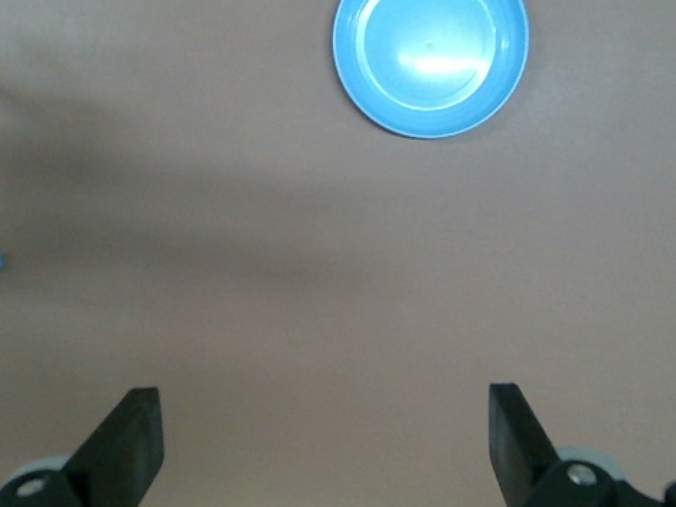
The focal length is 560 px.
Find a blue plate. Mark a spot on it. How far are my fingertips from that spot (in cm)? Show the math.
Where the fingertips would meet: pixel (326, 392), depth ≈ 16.4 cm
Blue plate: pixel (433, 32), depth ≈ 57.9 cm
Ahead = object depth − fingertip depth = 57.9 − 16.4 = 41.5 cm
Right of the fingertips ≈ 8.3 cm
Down from the fingertips ≈ -22.3 cm
Straight-line distance = √(ahead² + right² + down²) = √(41.5² + 8.3² + (-22.3)²) = 47.8 cm
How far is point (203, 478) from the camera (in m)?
0.655
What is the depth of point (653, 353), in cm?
61.2
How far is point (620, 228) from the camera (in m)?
0.598
